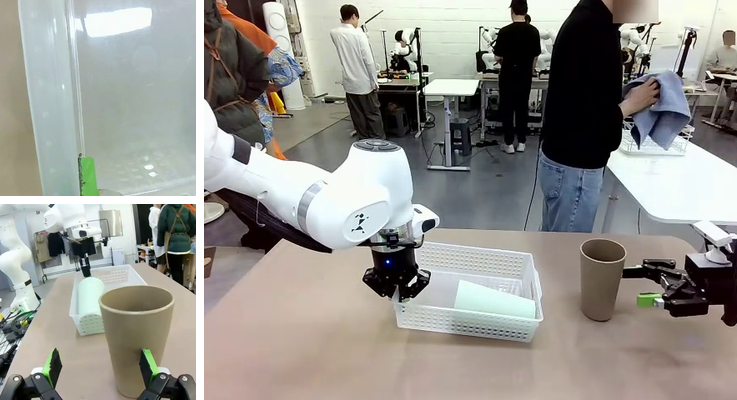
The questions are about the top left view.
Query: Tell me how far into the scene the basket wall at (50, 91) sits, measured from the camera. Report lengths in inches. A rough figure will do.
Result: Roughly 3 inches from the viewpoint.
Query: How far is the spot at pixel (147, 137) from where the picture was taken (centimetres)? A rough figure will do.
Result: Depth: 21 centimetres.
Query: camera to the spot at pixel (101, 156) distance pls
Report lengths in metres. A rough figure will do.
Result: Estimated at 0.21 metres.
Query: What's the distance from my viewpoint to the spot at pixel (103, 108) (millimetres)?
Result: Roughly 195 millimetres from the viewpoint.
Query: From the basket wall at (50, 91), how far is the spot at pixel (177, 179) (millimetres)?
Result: Just about 171 millimetres.
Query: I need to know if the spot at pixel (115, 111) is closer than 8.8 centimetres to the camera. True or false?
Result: false
